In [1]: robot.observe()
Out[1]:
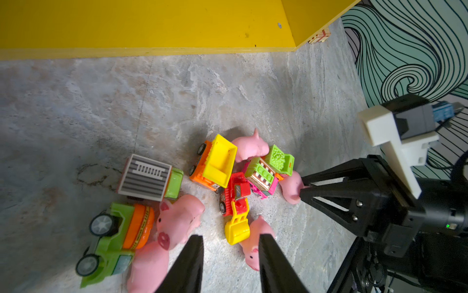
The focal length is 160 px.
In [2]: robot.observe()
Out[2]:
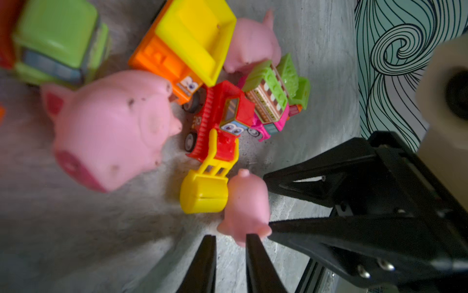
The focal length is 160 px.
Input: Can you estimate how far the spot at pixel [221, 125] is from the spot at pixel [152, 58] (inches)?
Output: 1.5 inches.
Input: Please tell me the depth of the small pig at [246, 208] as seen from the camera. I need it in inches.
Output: 4.0 inches.
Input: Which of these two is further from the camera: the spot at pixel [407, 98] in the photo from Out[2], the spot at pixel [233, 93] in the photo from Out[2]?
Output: The spot at pixel [407, 98] in the photo from Out[2].
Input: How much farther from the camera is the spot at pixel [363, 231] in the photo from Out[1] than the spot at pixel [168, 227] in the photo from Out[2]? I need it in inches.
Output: 4.2 inches.
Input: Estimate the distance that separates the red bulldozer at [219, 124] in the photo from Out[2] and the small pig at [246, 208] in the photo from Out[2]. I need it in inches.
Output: 2.0 inches.
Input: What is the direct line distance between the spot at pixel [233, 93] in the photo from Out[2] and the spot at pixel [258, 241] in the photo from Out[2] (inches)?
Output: 2.9 inches.
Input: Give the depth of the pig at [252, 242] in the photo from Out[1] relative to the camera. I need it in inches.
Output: 6.8 inches.
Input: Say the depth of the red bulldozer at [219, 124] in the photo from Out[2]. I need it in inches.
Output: 3.3 inches.
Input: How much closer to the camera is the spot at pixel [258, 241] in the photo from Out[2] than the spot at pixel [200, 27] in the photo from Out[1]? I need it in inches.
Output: 4.1 inches.
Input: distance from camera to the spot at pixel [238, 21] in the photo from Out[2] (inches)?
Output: 3.7 inches.
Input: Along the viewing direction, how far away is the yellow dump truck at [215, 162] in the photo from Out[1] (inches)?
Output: 6.1 inches.
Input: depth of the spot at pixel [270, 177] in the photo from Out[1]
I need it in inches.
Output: 7.4 inches.
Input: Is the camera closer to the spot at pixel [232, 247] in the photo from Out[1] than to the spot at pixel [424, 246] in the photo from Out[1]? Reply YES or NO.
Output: YES.
